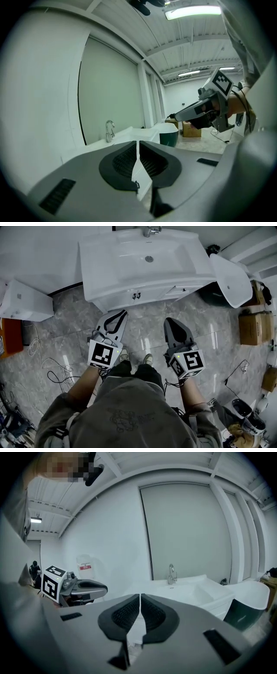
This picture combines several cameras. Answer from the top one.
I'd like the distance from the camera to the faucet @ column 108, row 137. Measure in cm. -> Estimated at 68.3 cm.
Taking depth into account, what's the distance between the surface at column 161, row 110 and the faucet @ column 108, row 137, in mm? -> They're about 3139 mm apart.
